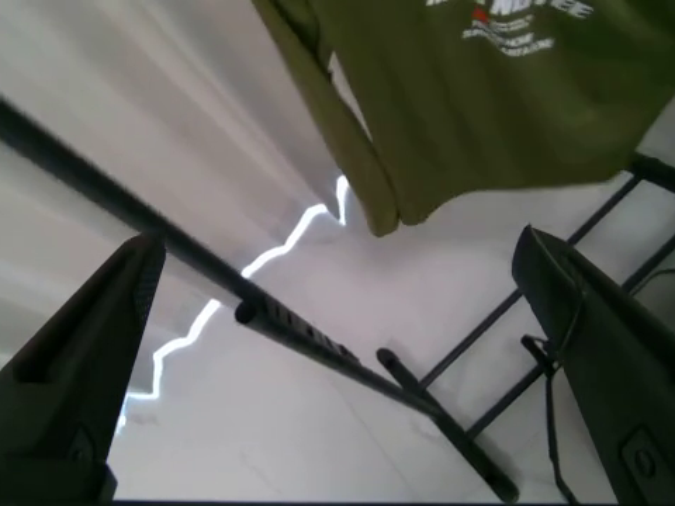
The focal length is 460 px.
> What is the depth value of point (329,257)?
Maybe 1.316 m.
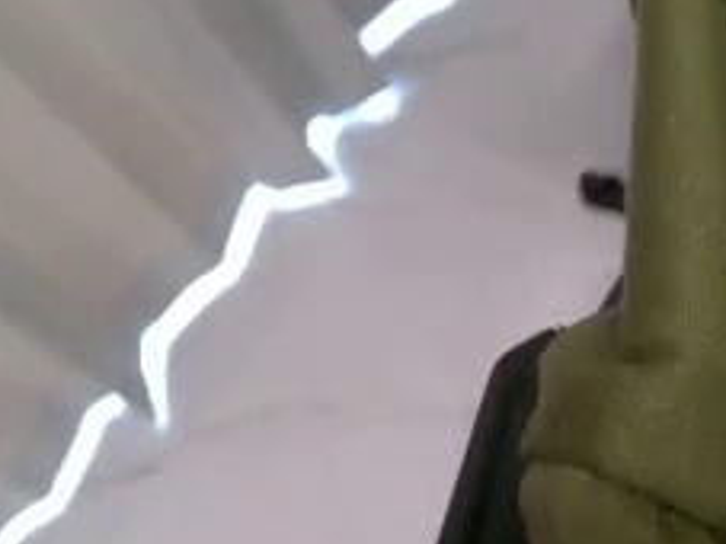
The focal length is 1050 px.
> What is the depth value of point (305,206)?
Maybe 1.572 m.
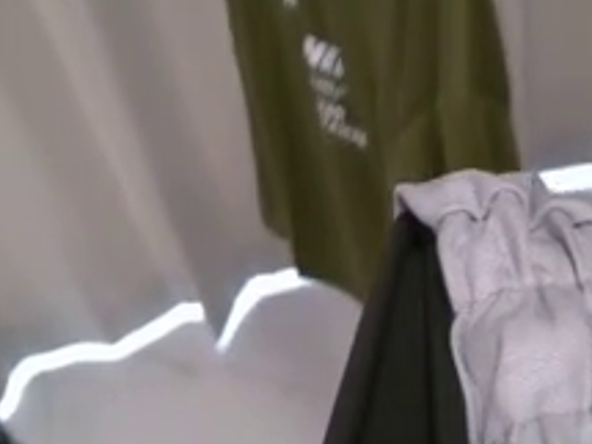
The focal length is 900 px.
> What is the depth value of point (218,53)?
Maybe 1.322 m.
